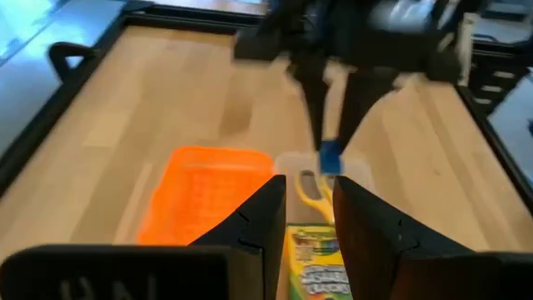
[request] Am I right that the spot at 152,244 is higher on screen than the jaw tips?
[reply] No.
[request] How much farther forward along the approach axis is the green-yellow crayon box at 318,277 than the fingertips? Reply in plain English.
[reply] In the pointing direction, the distance still to close between the jaws and the green-yellow crayon box at 318,277 is 13.4 cm.
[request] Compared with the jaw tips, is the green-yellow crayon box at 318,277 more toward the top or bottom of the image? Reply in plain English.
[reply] The green-yellow crayon box at 318,277 is nearer the bottom of the image than the jaw tips.
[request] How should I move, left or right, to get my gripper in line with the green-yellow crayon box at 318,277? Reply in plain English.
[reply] Measured against the claw, the green-yellow crayon box at 318,277 lies right.
